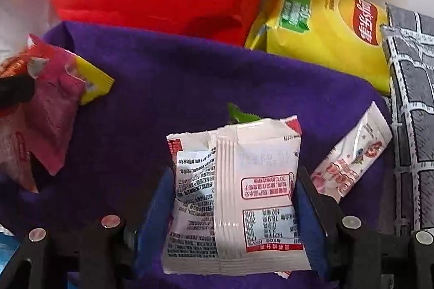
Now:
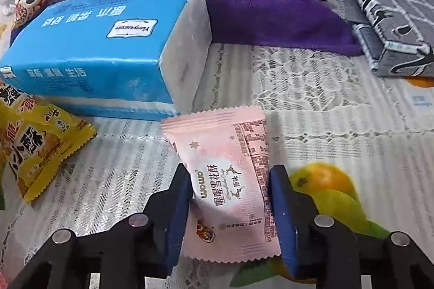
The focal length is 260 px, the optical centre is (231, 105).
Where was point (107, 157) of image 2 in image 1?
out of view
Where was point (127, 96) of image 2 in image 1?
out of view
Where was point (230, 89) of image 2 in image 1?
out of view
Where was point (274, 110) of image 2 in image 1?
out of view
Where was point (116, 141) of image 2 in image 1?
out of view
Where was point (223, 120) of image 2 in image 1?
out of view
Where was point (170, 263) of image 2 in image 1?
on the gripper
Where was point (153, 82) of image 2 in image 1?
out of view
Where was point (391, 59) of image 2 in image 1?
out of view
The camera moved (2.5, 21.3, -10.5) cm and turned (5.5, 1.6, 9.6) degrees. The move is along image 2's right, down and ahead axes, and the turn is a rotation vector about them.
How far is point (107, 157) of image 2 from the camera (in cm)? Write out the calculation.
Match in image 1: out of view, so can't triangulate
Estimated depth ~ 14.5 cm
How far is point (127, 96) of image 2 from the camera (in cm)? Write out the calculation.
Match in image 1: out of view, so can't triangulate
Estimated depth ~ 13.7 cm
